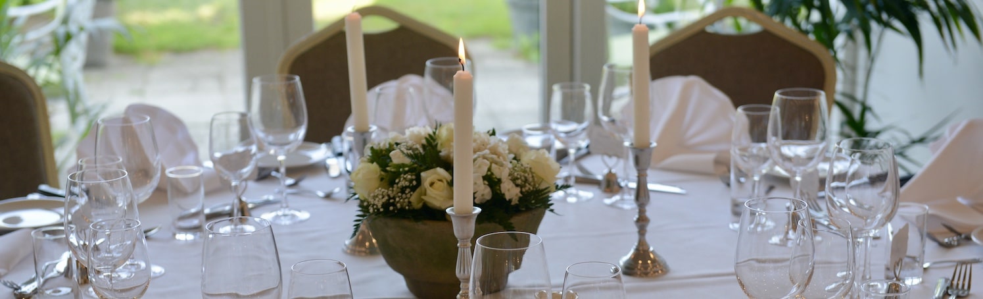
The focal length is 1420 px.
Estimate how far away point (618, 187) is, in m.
2.220
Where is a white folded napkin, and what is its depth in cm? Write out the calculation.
Pixel: (166, 143)
Edges: (93, 126), (217, 174)
Apparent size = sqrt((217 - 93)^2 + (174 - 126)^2) = 133 px
Actual size: about 21.7 cm
Distance = focal length * actual size / apparent size = 1420 * 21.7 / 133 = 231.7 cm
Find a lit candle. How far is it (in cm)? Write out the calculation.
Pixel: (462, 137)
Edges: (462, 39), (464, 213)
Apparent size = sqrt((464 - 462)^2 + (213 - 39)^2) = 174 px
Actual size: about 18.6 cm
Distance = focal length * actual size / apparent size = 1420 * 18.6 / 174 = 151.8 cm
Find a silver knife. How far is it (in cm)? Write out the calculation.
Pixel: (631, 184)
Edges: (574, 177), (685, 191)
Apparent size = sqrt((685 - 574)^2 + (191 - 177)^2) = 112 px
Actual size: about 17.9 cm
Distance = focal length * actual size / apparent size = 1420 * 17.9 / 112 = 226.9 cm
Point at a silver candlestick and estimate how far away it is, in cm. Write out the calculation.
Pixel: (642, 248)
Edges: (641, 147), (644, 276)
Apparent size = sqrt((644 - 641)^2 + (276 - 147)^2) = 129 px
Actual size: about 16.6 cm
Distance = focal length * actual size / apparent size = 1420 * 16.6 / 129 = 182.7 cm
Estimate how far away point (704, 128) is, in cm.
247.5
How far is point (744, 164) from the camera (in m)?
2.055
